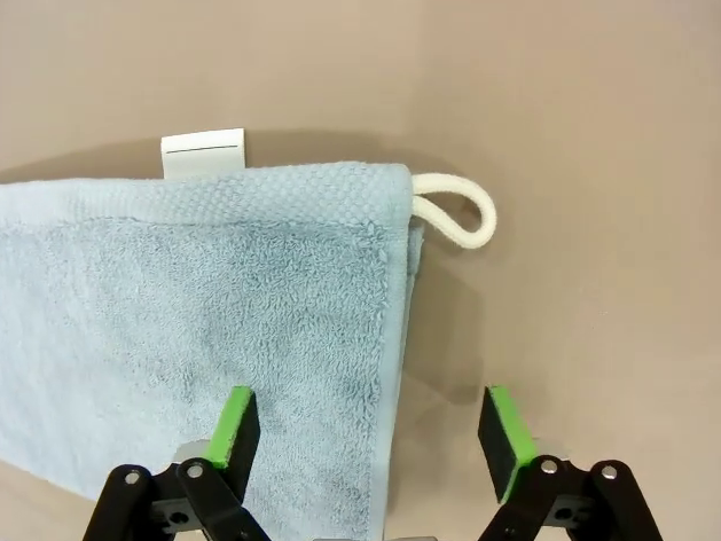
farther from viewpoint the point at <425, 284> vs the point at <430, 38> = the point at <425, 284>
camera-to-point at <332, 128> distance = 12 centimetres
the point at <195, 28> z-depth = 11 centimetres
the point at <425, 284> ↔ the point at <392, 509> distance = 12 centimetres
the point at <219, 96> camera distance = 12 centimetres
